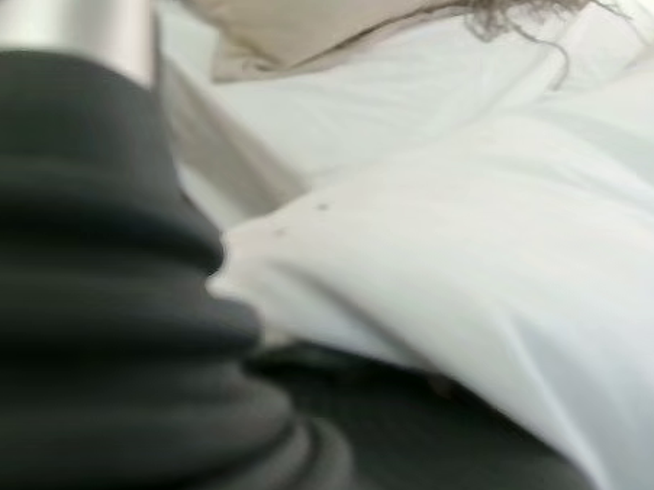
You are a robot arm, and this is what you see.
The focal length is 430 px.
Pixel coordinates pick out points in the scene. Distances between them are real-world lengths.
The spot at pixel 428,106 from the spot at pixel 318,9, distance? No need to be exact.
It's about 20 centimeters.
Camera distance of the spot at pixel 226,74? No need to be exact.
I'd say 54 centimeters.
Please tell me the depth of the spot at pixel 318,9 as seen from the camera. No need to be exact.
The camera is 57 centimeters from the spot at pixel 318,9.
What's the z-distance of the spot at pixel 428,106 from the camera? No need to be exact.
The depth is 56 centimeters.
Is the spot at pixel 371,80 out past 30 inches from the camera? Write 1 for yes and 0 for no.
0
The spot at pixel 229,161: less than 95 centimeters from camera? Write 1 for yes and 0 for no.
1
